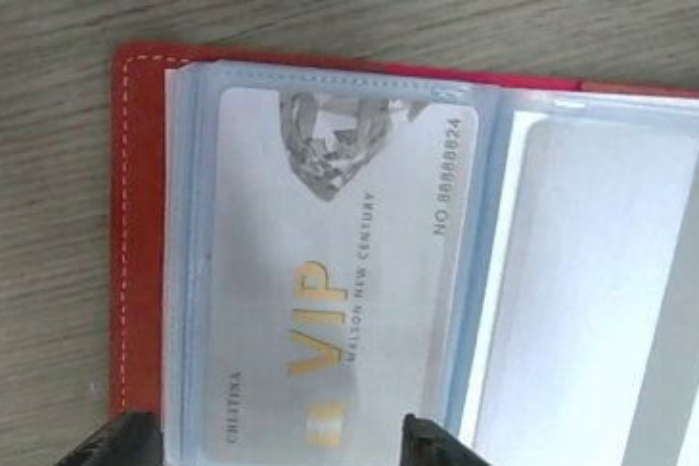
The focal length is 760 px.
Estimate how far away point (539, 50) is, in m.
0.167
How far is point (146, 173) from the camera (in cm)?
16.6
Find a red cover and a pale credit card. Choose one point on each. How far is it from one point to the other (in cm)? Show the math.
Red cover: at (142, 64), depth ≈ 16.2 cm
Pale credit card: at (341, 188), depth ≈ 16.1 cm
Gap in the image plane ≈ 5.1 cm
Depth gap = 16.2 - 16.1 = 0.1 cm
Distance = √(gap in the image plane² + depth gap²) = √(5.1² + 0.1²) = 5.1 cm
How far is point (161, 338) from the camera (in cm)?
17.6
